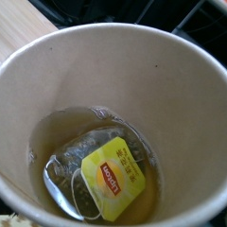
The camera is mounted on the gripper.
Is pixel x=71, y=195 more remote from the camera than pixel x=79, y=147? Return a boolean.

false

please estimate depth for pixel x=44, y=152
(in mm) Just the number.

119

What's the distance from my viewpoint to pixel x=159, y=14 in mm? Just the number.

1957

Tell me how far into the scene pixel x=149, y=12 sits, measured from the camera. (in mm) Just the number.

1968

